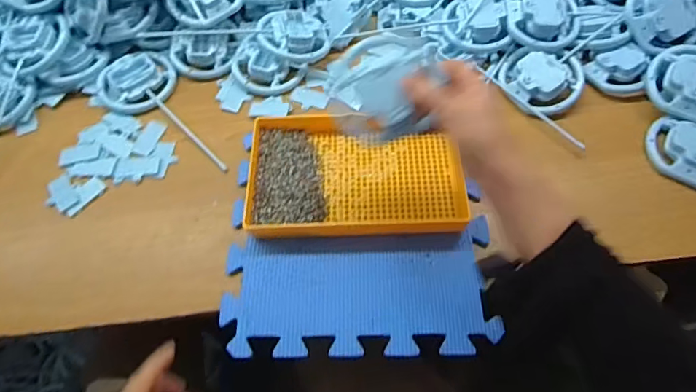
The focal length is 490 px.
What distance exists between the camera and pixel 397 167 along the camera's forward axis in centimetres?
58.7

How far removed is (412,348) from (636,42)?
0.497 metres

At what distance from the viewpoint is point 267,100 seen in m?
0.662

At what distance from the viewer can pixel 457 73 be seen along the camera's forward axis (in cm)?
44.9

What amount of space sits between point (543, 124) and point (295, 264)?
35.5cm

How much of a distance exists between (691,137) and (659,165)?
0.171ft

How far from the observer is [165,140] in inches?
25.13

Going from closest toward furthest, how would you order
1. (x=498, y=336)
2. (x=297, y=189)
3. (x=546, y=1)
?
(x=498, y=336), (x=297, y=189), (x=546, y=1)

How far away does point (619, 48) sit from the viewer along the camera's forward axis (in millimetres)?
644

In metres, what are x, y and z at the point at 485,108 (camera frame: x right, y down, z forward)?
(0.115, -0.074, 0.402)

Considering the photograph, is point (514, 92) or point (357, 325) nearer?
point (357, 325)

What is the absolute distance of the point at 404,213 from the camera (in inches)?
22.15

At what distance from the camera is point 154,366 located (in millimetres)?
436

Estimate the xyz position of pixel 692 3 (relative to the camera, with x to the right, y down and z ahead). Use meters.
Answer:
(0.451, -0.252, 0.612)

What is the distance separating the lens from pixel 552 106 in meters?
0.619

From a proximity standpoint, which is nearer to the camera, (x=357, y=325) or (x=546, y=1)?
(x=357, y=325)

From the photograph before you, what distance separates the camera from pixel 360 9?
696 mm

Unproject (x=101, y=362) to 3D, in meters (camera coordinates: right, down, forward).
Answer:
(-0.299, 0.200, 0.619)

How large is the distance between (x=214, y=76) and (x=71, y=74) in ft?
0.650

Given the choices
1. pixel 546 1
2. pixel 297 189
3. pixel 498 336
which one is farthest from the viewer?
pixel 546 1

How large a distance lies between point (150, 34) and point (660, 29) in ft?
2.224

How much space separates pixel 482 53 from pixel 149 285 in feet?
1.675

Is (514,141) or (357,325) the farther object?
(514,141)
